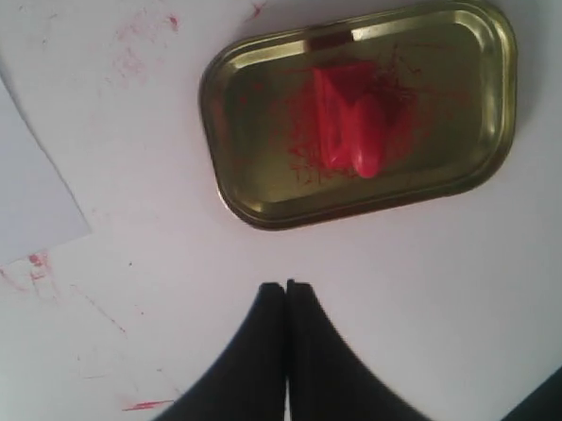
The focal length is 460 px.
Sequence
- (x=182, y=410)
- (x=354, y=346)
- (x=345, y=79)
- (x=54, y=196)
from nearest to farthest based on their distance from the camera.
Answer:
(x=182, y=410) → (x=345, y=79) → (x=54, y=196) → (x=354, y=346)

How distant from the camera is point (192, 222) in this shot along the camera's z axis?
21.8cm

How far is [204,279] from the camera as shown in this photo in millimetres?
230

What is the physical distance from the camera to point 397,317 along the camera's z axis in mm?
250

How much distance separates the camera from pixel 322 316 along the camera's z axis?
3.85 inches

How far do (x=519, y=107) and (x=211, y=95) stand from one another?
0.14 meters

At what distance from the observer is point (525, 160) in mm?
224

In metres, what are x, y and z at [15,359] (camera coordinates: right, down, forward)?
(-0.132, 0.074, 0.236)

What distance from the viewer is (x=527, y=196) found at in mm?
232

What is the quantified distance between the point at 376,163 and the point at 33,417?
224 millimetres

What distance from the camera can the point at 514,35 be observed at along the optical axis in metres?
0.20

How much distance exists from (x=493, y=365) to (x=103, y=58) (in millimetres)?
256

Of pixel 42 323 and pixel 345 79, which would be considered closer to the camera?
pixel 345 79

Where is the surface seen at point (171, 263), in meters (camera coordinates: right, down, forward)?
(-0.053, 0.026, 0.225)

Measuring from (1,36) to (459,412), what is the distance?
0.30 meters

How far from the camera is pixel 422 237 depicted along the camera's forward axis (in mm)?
234

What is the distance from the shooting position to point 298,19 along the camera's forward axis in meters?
0.19

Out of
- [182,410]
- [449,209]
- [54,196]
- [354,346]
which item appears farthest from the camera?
[354,346]

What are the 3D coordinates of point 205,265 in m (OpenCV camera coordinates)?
(-0.037, 0.027, 0.227)

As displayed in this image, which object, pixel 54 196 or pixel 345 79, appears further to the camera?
pixel 54 196

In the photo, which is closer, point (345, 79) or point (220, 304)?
point (345, 79)

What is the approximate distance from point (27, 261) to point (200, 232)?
0.08 m

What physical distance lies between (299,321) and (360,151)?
8.0cm
